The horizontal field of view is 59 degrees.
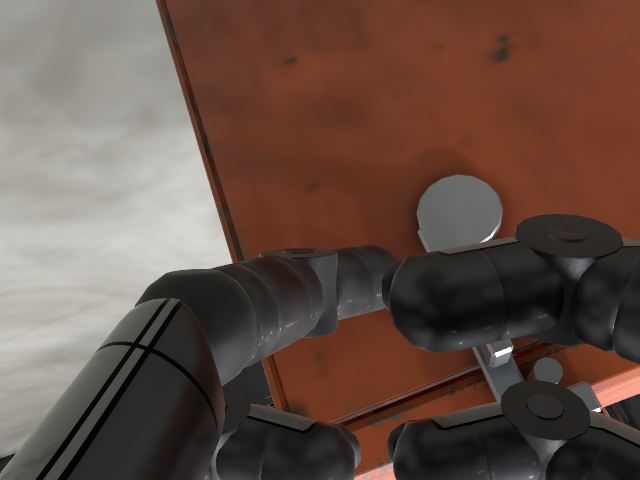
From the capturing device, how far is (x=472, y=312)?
82mm

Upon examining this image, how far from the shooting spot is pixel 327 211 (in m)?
0.335

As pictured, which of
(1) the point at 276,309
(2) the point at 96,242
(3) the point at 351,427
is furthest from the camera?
(2) the point at 96,242

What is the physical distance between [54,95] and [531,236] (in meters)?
0.736

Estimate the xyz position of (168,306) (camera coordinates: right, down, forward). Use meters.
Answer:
(-0.020, 0.009, 0.076)

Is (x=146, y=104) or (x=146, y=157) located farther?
(x=146, y=157)

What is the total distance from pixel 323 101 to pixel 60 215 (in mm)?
693

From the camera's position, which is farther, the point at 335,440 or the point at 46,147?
the point at 46,147

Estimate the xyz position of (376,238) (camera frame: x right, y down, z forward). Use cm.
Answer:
(3.2, -0.1, 32.1)

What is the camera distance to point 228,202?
0.354 m

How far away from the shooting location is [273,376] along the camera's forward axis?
305mm

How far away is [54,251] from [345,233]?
82.5 cm

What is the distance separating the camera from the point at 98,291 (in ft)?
3.840

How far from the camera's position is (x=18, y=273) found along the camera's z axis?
1016 millimetres

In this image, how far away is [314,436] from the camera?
0.343ft

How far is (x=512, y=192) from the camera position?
31.2cm

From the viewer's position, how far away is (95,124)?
76.7 centimetres

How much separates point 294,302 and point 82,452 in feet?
0.160

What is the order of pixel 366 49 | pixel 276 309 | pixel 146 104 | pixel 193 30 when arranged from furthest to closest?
1. pixel 146 104
2. pixel 193 30
3. pixel 366 49
4. pixel 276 309

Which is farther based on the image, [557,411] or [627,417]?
[627,417]

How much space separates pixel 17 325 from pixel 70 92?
0.681m

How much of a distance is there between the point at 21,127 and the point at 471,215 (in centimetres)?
65.3

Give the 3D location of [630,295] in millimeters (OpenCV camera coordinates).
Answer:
(43, 8, 79)
